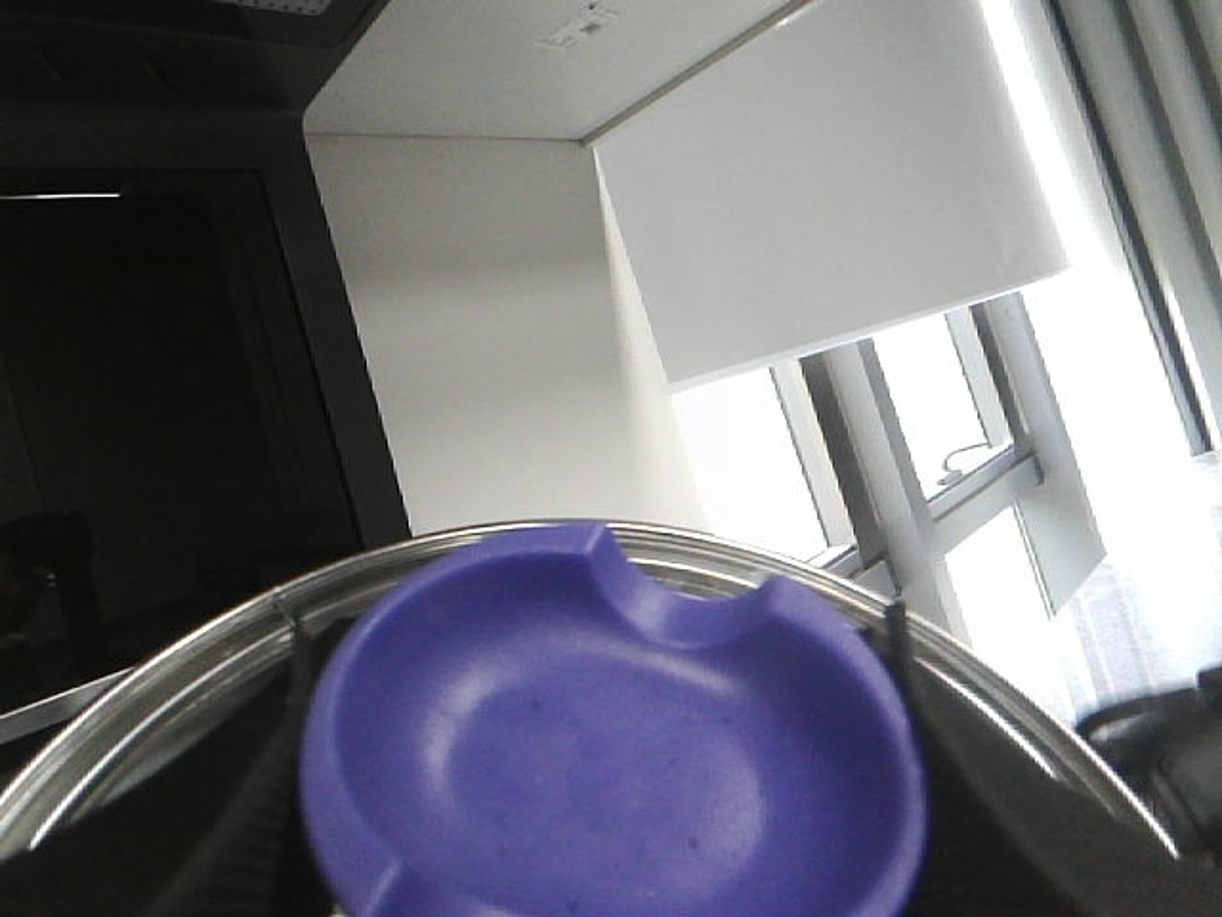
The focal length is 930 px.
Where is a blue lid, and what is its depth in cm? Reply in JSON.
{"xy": [548, 734], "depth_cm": 8.7}
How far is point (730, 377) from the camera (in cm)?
114.9
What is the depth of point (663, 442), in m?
0.852
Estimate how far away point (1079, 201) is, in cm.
222.0
